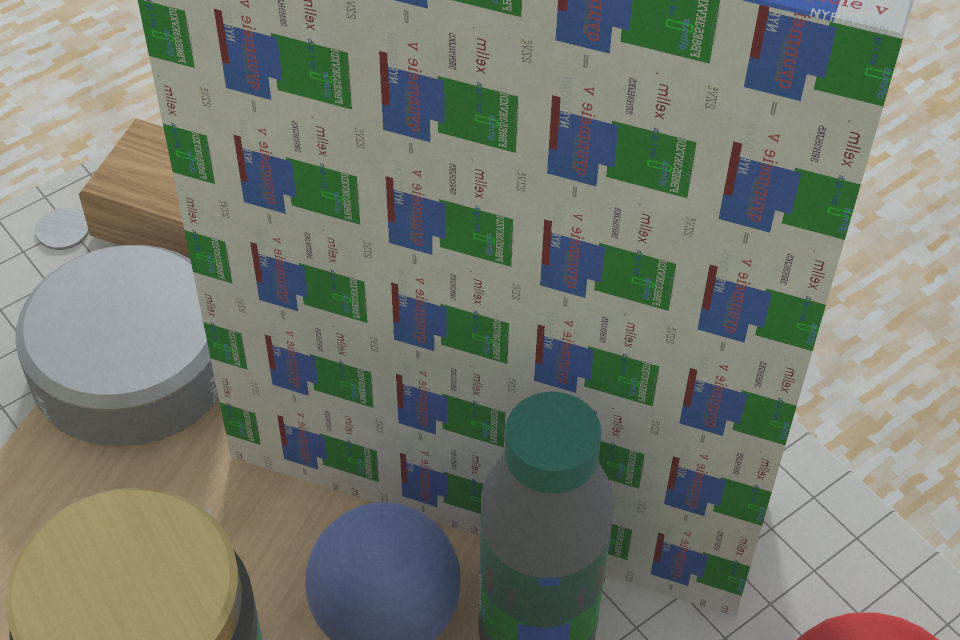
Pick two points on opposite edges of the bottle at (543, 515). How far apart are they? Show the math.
Real span ≈ 4.3 cm
Endpoints: (481, 515), (612, 517)
Span in the image = √((612 - 481)² + (517 - 515)²) = 131 px
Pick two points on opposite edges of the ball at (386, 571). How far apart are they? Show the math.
Real span ≈ 5.5 cm
Endpoints: (306, 571), (459, 571)
Span in the image = 459 - 306 = 153 px
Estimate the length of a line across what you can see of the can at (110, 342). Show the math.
Real span ≈ 8.6 cm
Endpoints: (92, 251), (132, 445)
Span in the image = √((132 - 92)² + (445 - 251)²) = 198 px
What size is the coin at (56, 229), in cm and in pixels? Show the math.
Real span ≈ 2.2 cm
Endpoints: (37, 235), (85, 222)
Span in the image = √((85 - 37)² + (235 - 222)²) = 50 px
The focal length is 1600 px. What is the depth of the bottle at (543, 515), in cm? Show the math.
Depth = focal length × real span / span in the image = 1600 × 4.3 / 131 = 52.5 cm
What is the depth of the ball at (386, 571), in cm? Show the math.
Depth = focal length × real span / span in the image = 1600 × 5.5 / 153 = 57.5 cm
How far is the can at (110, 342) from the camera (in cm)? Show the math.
Depth = focal length × real span / span in the image = 1600 × 8.6 / 198 = 69.5 cm
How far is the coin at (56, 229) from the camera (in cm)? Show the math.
Depth = focal length × real span / span in the image = 1600 × 2.2 / 50 = 70.4 cm
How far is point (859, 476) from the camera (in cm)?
138.9
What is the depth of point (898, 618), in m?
0.549
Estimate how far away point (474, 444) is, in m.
0.579
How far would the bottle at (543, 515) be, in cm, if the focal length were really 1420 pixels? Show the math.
Depth = focal length × real span / span in the image = 1420 × 4.3 / 131 = 46.6 cm
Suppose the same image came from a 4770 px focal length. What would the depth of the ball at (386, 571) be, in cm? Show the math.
Depth = focal length × real span / span in the image = 4770 × 5.5 / 153 = 171.5 cm
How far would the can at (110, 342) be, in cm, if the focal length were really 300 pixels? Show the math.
Depth = focal length × real span / span in the image = 300 × 8.6 / 198 = 13.0 cm
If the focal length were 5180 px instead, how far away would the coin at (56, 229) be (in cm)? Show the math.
Depth = focal length × real span / span in the image = 5180 × 2.2 / 50 = 227.9 cm
